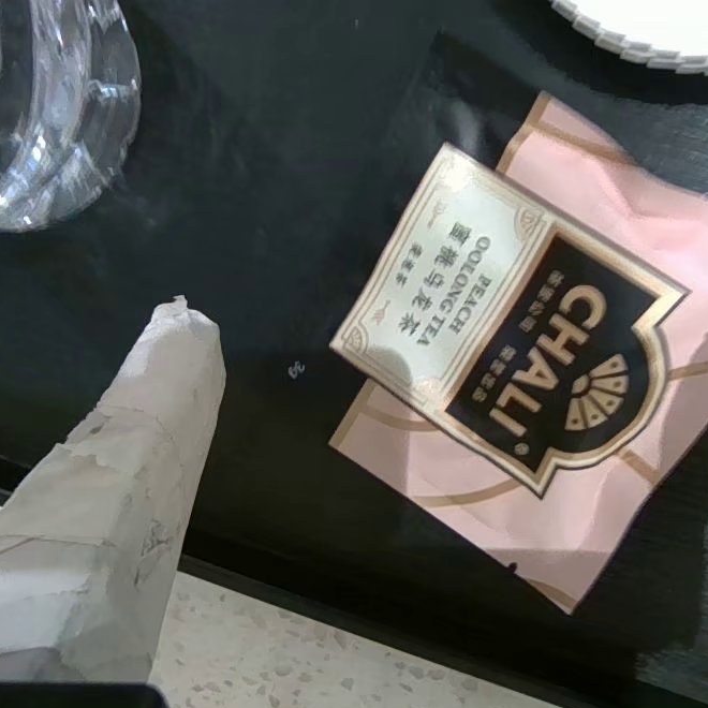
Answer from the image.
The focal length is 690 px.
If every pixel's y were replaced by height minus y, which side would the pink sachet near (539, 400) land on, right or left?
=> Right.
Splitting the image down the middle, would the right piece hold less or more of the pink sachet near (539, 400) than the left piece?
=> More.
